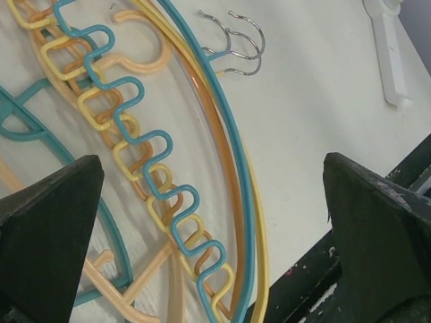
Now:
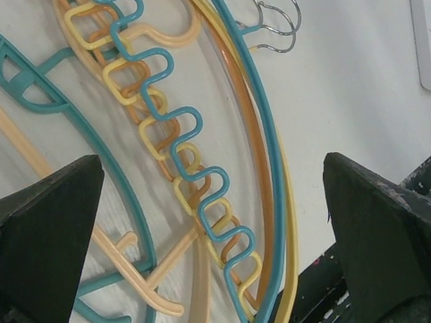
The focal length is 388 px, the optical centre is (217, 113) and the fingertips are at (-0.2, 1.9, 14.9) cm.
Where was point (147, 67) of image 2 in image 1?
[120, 94]
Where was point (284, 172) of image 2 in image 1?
[253, 187]
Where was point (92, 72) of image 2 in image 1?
[68, 100]
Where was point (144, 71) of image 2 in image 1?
[117, 98]
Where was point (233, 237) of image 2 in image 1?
[206, 251]
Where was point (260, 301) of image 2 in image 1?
[233, 312]
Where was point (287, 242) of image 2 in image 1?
[257, 254]
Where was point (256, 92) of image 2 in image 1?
[223, 113]
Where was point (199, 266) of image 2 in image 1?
[174, 280]
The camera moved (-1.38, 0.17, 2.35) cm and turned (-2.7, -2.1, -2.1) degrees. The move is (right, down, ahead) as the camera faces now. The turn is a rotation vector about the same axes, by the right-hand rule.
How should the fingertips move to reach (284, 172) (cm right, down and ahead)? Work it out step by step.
In image 1: (253, 187)
Lens distortion: small
Without the rotation = (253, 187) rotated by (2.7, 2.1, 2.1) degrees = (265, 170)
Shift in x = 265 - 284 = -19 px
Pixels from centre = 265 - 217 = 48 px
Depth = (focal length · move right - pixels from centre · move ahead) / shift = (388 · (-1.38) - 48 · 2.35) / (-19) = (-535.44 - 112.8) / (-19) = -648.24 / (-19) = 34.1 cm
Right of the camera = (x - centre x) · depth / focal length = (284 - 217) · 34.1 / 388 = 5.9 cm
Down from the camera = (y - centre y) · depth / focal length = (172 - 113) · 34.1 / 388 = 5.2 cm
Offset = (right, down, depth) - fingertips = (5.9, 5.2, 34.1) - (-0.2, 1.9, 14.9) = (6.1, 3.3, 19.2) cm
Would closing now pinch that exact spot? no
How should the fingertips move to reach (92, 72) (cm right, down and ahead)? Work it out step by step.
In image 1: (68, 100)
Lens distortion: small
Without the rotation = (68, 100) rotated by (2.7, 2.1, 2.1) degrees = (85, 77)
Shift in x = 85 - 92 = -7 px, too small to triangulate
Estimated depth ≈ 28.4 cm
Right of the camera = (x - centre x) · depth / focal length = (92 - 217) · 28.4 / 388 = -9.1 cm
Down from the camera = (y - centre y) · depth / focal length = (72 - 113) · 28.4 / 388 = -3.0 cm
Offset = (right, down, depth) - fingertips = (-9.1, -3.0, 28.4) - (-0.2, 1.9, 14.9) = (-8.9, -4.9, 13.5) cm
Would closing now pinch that exact spot? no
